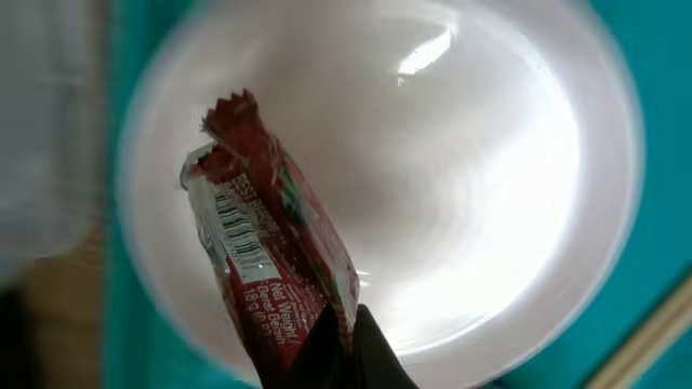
Tell me whether the large plate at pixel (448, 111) is left or right of the end effector. Answer in a sentence.
I'm going with right.
Relative to the gripper, how far over to the left or right is the red snack wrapper? Tell me briefly.
Around 0.6 in to the left.
After a 1 in push forward along its pointing axis, is the end effector still shy of the large plate? Reply YES or NO.
YES
Find the distance between the red snack wrapper and the camera. Answer in a sentence.
The depth is 3.7 in.
